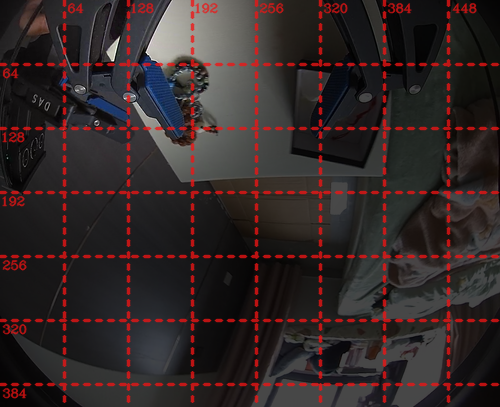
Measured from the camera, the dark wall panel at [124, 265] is 60.0 centimetres away.
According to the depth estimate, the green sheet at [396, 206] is 30.7 centimetres from the camera.
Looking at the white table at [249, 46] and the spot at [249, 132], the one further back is the spot at [249, 132].
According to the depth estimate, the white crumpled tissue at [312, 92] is 20.7 centimetres from the camera.
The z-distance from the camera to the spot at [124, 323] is 53.4 centimetres.
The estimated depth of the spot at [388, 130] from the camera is 21.7 centimetres.
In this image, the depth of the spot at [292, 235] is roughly 129.6 centimetres.
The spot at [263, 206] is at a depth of 116.2 centimetres.
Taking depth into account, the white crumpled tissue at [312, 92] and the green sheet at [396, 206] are 29.0 centimetres apart.
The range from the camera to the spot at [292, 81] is 22.3 centimetres.
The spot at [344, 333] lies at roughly 105.2 centimetres from the camera.
